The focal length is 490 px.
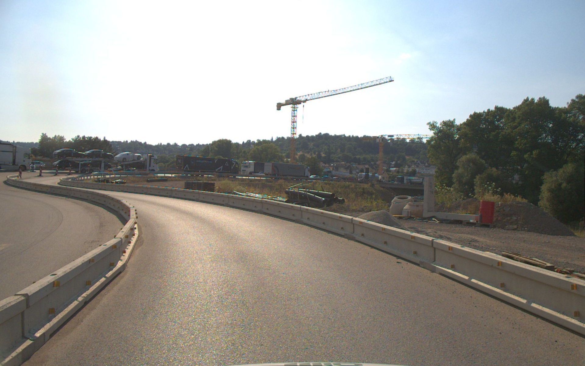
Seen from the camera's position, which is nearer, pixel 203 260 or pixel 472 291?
pixel 472 291

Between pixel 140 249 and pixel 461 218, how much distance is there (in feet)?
50.2

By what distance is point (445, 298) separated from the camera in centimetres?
630

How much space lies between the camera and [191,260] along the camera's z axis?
30.1 ft

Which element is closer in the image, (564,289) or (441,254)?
(564,289)

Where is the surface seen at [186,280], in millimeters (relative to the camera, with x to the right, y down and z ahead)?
(-1668, 1440, 7407)

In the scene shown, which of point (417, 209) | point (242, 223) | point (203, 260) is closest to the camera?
point (203, 260)

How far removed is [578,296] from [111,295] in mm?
5582

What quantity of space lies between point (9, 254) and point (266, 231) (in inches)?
245

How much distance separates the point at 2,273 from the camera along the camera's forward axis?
7932 mm

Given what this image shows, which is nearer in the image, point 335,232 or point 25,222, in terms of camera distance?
point 335,232

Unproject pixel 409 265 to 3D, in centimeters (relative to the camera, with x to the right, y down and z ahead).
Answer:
(197, 144, 866)

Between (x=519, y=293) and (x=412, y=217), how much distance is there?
56.8 feet

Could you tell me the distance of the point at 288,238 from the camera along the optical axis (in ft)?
40.6

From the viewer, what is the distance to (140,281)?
7.38m

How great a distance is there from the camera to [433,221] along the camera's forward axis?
21417 millimetres

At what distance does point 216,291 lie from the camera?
6.76m

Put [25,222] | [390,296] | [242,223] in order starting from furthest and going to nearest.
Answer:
1. [25,222]
2. [242,223]
3. [390,296]

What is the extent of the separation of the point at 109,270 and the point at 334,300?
3.45 m

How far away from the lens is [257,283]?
7254 mm

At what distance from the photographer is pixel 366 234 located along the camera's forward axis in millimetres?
11567

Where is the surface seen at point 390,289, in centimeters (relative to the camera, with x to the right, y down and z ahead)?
(130, 146, 687)

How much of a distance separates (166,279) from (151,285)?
46 cm
